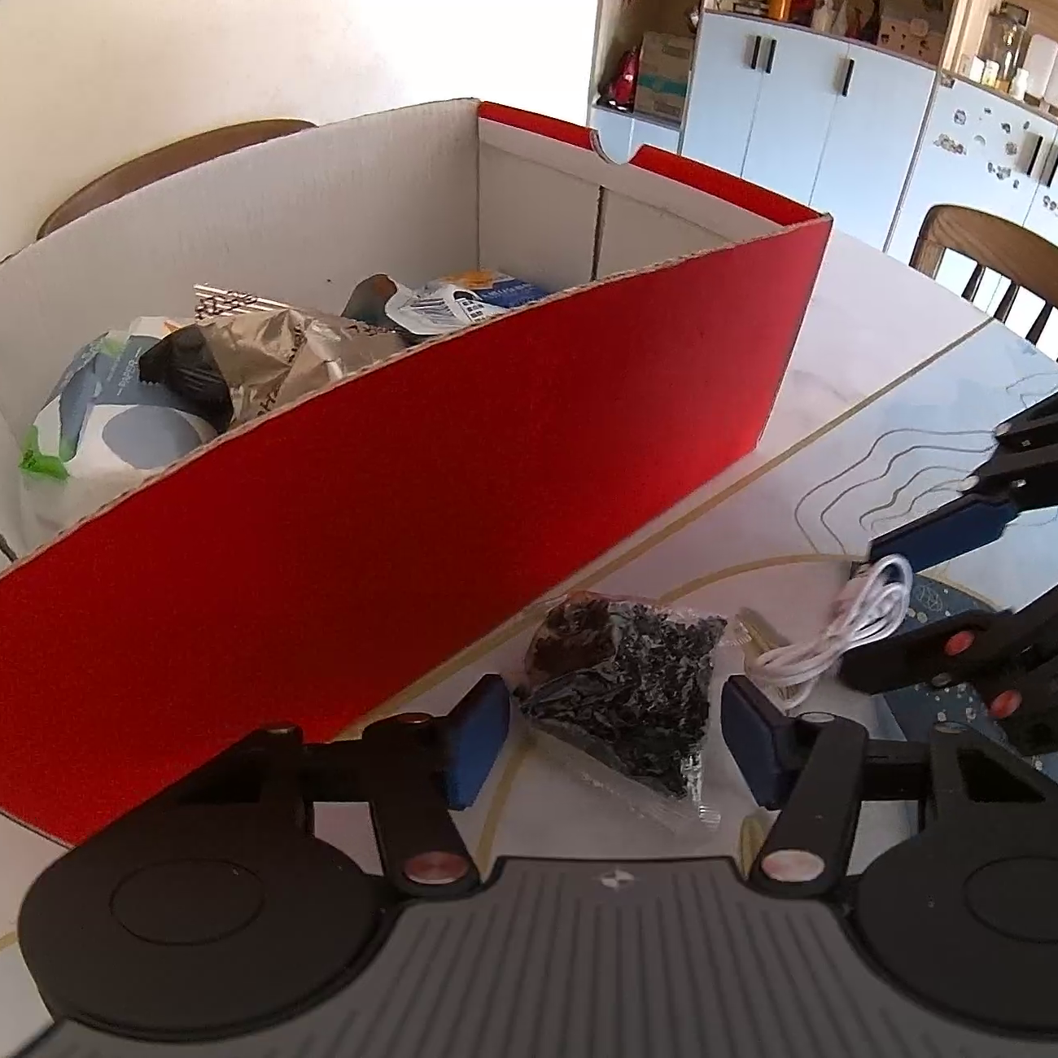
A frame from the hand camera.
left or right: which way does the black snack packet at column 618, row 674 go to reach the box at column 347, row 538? Left.
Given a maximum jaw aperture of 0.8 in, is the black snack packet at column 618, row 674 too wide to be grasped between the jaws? Yes.
